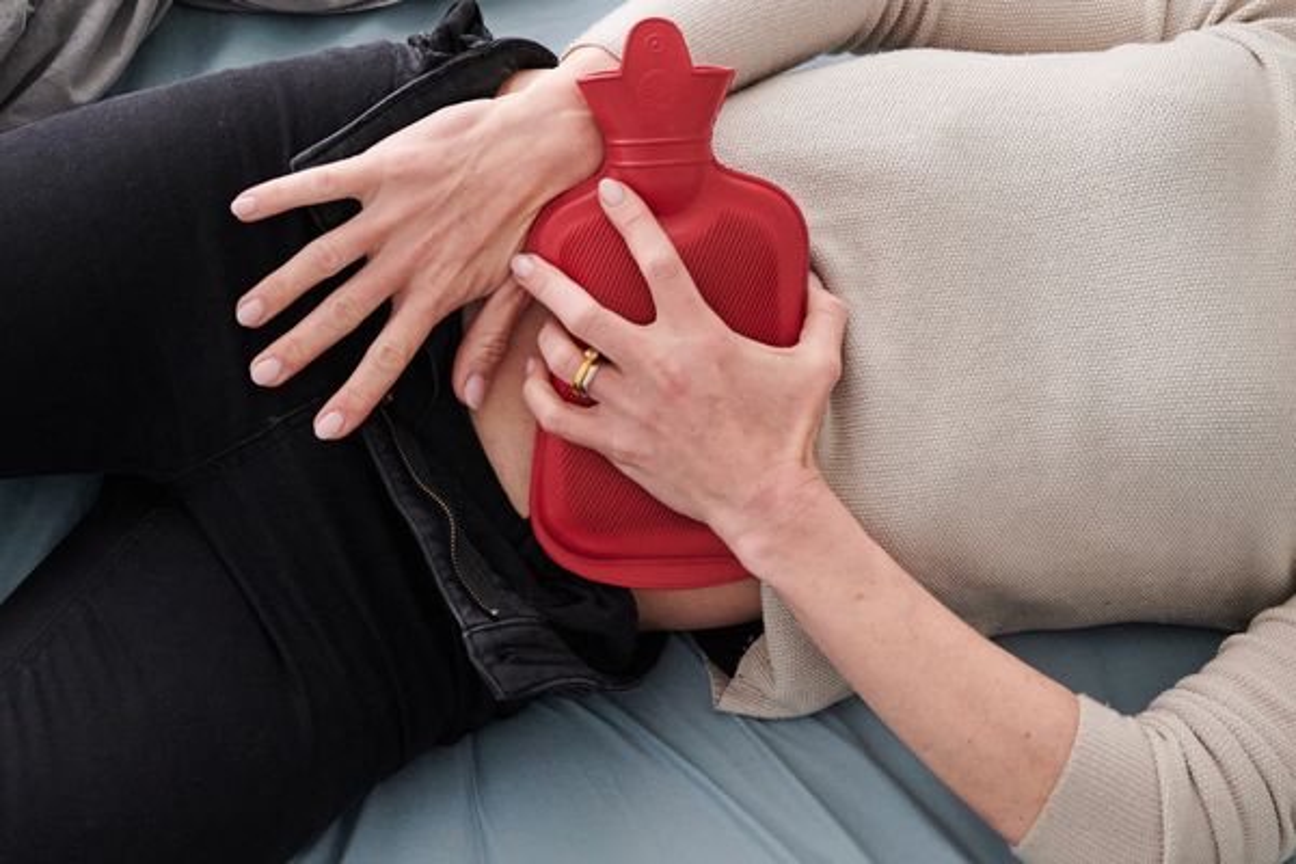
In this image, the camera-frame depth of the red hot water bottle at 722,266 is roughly 0.897 metres.
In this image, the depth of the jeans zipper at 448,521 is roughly 0.929 metres.
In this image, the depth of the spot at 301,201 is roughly 0.881 metres.
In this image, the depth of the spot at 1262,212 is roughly 0.920 metres.
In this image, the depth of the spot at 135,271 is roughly 0.884 metres.
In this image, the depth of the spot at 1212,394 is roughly 0.890 metres.
